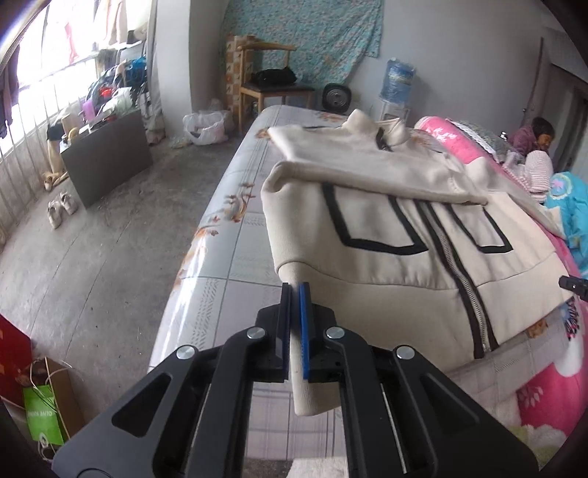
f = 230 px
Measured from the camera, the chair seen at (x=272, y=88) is 1.162 metres away.
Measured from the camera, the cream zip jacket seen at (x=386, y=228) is 0.265 metres away.
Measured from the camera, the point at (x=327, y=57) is 1.502 metres away.
